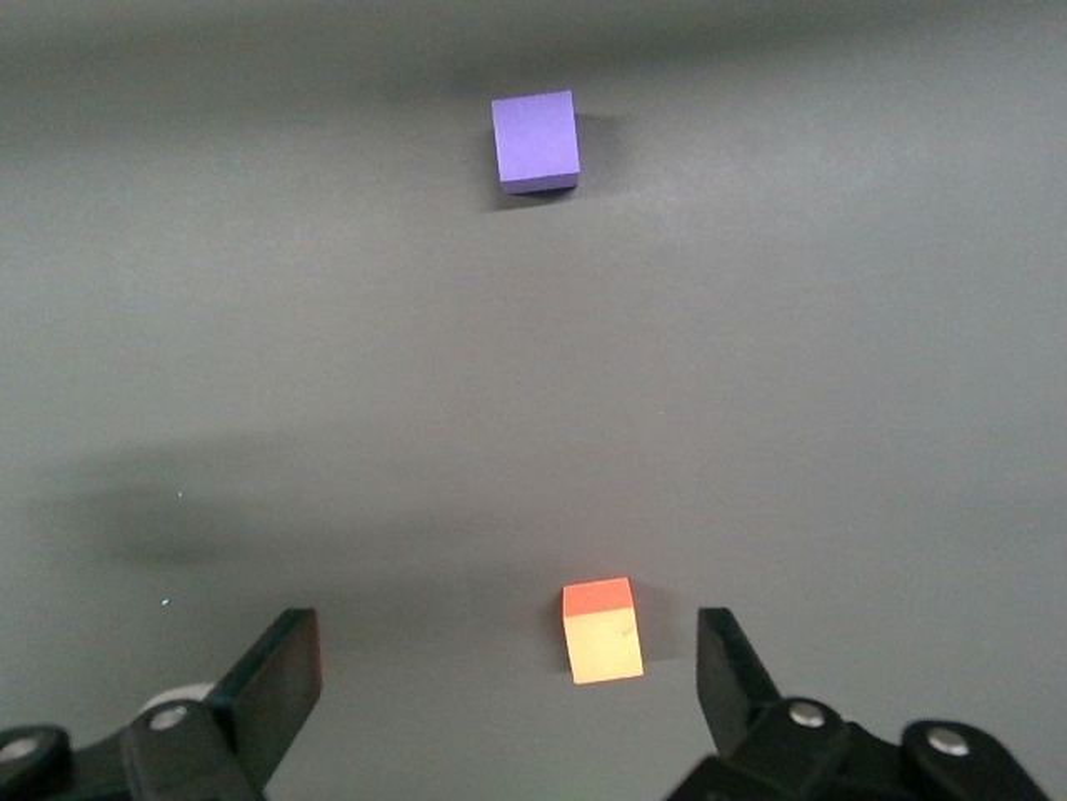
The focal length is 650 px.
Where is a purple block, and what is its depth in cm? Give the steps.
Location: (536, 139)
Edge pixels: (531, 96), (541, 190)
Size in the image = √((541 − 531)² + (190 − 96)²) = 95 px
Physical size ≈ 6.9 cm
Depth = focal length × physical size ÷ size in the image = 650 × 6.9 ÷ 95 = 47.2 cm
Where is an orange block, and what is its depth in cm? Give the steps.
Location: (602, 631)
Edge pixels: (594, 581), (608, 680)
Size in the image = √((608 − 594)² + (680 − 581)²) = 100 px
Physical size ≈ 8.5 cm
Depth = focal length × physical size ÷ size in the image = 650 × 8.5 ÷ 100 = 55.2 cm
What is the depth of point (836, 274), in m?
0.55
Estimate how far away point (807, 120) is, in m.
0.53
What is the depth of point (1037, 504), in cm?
57.2
